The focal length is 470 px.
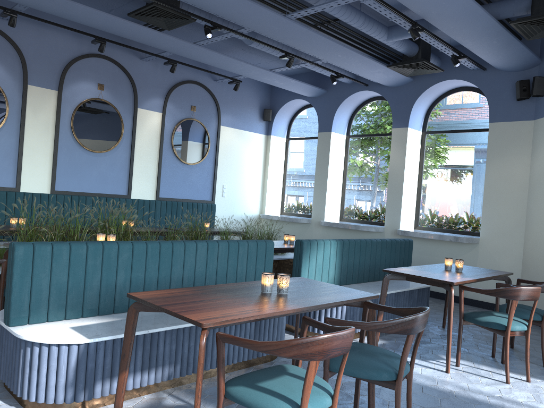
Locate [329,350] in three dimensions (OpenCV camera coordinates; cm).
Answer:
(24, 62, 197)

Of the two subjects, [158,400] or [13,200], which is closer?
[158,400]

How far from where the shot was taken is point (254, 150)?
388 inches

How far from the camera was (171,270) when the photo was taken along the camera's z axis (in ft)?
11.7

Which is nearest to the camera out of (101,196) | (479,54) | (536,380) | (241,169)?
(536,380)

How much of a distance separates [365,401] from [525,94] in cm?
510

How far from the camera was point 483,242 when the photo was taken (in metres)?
6.81

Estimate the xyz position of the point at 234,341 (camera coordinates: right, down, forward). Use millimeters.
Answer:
(-164, 600, 2058)

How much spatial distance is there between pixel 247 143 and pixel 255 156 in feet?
1.12

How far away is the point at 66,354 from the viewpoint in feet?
8.76

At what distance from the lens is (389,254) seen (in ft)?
18.9

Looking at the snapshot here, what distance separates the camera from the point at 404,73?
23.9ft

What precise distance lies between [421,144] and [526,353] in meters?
4.80

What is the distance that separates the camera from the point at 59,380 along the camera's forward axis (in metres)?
2.66

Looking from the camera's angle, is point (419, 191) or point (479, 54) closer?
point (479, 54)

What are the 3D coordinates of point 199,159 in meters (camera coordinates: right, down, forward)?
(-1.36, -0.84, 8.86)

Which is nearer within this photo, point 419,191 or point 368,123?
point 419,191

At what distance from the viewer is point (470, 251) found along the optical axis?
6943mm

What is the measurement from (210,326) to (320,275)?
2830mm

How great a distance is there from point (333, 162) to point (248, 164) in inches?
72.1

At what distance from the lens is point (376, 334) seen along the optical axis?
442cm

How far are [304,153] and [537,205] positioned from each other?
16.0ft

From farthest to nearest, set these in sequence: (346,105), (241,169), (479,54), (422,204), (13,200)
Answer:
(241,169) → (346,105) → (422,204) → (13,200) → (479,54)
